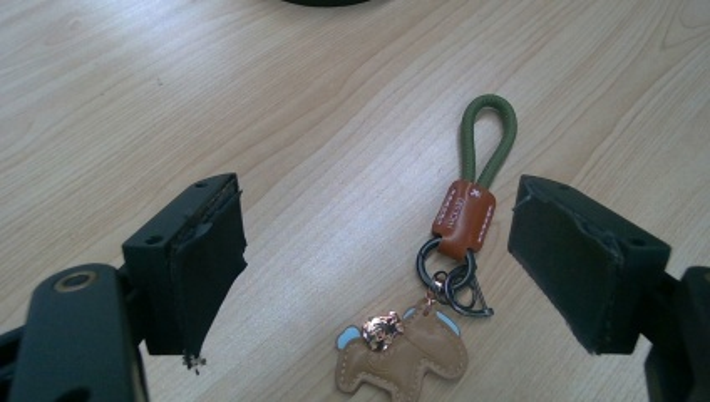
<question>Along the viewing direction, how far away is the stiff brown sleeve (cm)? Answer in a sentence. Answer "not visible" if you can't see it.</question>
<answer>The stiff brown sleeve sits about 18.1cm away.</answer>
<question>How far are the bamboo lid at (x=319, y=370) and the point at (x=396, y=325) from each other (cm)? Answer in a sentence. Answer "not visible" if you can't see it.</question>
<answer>not visible</answer>
<question>Point to a keychain. Answer "not visible" if you can't see it.</question>
<answer>(x=436, y=277)</answer>
